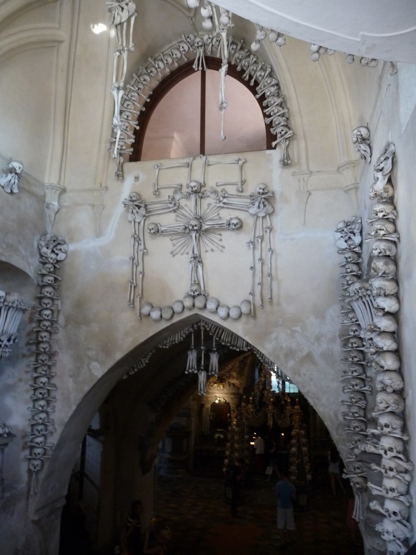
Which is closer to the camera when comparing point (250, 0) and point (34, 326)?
point (250, 0)

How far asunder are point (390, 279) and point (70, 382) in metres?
2.86

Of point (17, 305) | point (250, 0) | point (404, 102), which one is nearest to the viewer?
point (250, 0)

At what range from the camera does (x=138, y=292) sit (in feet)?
14.2

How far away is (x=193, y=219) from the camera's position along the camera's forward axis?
4277 mm

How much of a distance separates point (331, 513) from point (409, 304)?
291 inches

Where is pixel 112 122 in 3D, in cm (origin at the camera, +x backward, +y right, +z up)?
(-470, -86, 140)

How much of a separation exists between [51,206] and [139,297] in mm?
1156

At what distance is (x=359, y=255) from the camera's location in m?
3.78

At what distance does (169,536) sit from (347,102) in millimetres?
4721

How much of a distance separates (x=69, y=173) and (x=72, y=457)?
251 cm

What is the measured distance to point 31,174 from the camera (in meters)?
4.42

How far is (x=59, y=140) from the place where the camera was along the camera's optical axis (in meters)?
4.66

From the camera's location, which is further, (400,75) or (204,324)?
(204,324)

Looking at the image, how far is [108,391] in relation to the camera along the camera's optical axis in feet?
15.4

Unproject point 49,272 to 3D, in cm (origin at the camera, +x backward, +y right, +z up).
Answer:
(-438, -134, 4)

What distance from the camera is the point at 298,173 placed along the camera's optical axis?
420cm

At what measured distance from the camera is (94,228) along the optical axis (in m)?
4.55

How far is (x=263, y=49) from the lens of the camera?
173 inches

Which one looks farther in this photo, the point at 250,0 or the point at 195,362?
the point at 195,362

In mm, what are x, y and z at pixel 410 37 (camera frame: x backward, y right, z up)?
(-1470, 573, 679)

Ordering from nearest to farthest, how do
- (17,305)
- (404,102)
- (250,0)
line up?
(250,0) < (404,102) < (17,305)

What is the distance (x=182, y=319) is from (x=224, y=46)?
206cm
